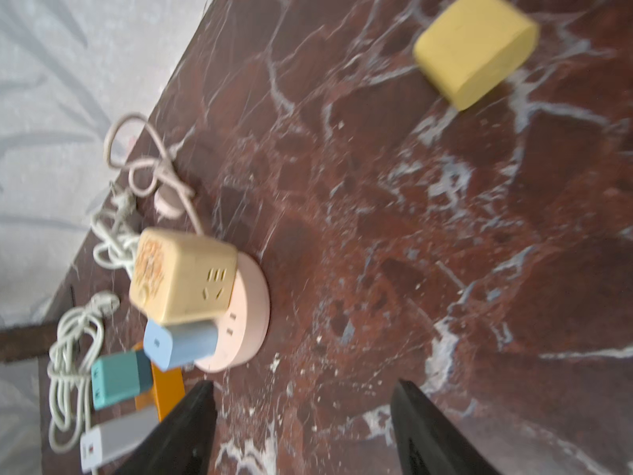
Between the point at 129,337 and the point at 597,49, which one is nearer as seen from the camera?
the point at 597,49

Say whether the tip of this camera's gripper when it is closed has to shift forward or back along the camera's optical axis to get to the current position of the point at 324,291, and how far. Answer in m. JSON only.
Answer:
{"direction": "forward", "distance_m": 0.116}

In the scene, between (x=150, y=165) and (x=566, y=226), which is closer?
(x=566, y=226)

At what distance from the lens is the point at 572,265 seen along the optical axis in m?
0.139

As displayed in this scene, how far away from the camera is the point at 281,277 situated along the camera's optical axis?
9.24 inches

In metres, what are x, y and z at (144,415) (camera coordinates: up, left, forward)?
(-0.166, 0.172, 0.257)

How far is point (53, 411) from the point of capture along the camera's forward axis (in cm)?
40.3

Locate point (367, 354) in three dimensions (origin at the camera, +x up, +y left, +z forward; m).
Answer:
(-0.076, -0.035, 0.188)

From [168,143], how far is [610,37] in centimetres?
42.0

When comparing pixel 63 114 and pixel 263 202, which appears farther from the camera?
pixel 63 114

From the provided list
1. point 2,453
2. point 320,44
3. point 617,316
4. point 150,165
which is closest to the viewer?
point 617,316

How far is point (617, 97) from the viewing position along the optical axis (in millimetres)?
136

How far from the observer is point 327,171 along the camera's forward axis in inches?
8.66

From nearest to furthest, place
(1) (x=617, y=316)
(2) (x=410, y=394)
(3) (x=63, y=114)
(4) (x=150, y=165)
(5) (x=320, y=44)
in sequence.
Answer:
(2) (x=410, y=394) → (1) (x=617, y=316) → (5) (x=320, y=44) → (4) (x=150, y=165) → (3) (x=63, y=114)

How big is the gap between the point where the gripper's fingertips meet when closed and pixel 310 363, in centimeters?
12.3

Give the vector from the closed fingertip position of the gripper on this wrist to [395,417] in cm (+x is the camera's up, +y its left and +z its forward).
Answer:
(-0.5, -3.1, -0.4)

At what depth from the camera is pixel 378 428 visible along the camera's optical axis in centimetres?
17.9

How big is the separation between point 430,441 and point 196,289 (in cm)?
17.1

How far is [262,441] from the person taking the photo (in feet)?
0.749

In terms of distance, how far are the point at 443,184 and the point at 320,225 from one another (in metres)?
0.092

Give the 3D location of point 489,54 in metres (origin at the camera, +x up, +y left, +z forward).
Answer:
(0.087, -0.087, 0.141)

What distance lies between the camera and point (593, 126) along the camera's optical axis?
14.0 centimetres

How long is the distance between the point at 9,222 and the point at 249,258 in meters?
0.536

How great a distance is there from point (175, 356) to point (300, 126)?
20.4 cm

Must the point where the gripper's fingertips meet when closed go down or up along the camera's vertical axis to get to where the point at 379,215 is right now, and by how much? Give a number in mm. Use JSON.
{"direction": "up", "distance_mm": 66}

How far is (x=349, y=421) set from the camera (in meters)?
0.189

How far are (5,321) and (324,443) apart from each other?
886 mm
